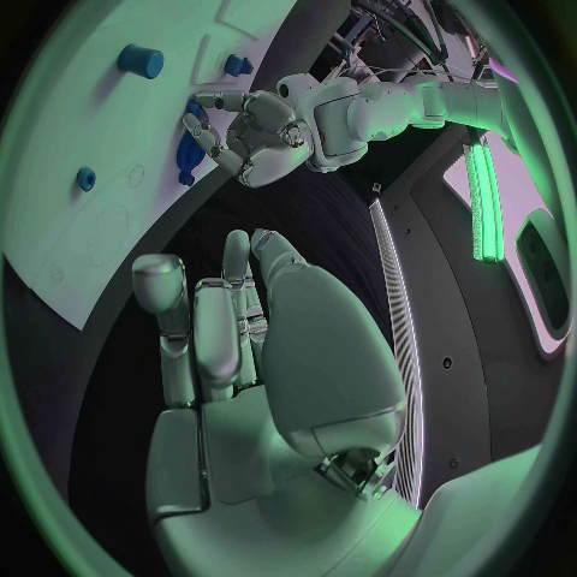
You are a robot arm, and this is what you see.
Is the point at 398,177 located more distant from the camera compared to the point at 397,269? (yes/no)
Yes
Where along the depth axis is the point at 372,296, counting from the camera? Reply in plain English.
Estimated at 1.52 metres.
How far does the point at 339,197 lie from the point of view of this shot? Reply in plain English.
Close to 1.85 metres.
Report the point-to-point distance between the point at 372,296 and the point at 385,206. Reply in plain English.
Roughly 1.73 metres.
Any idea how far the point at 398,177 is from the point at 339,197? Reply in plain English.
Straight line: 1.67 metres.
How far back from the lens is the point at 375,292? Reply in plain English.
1.61 metres, roughly.
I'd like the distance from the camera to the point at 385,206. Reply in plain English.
Somewhere near 2.38 metres.
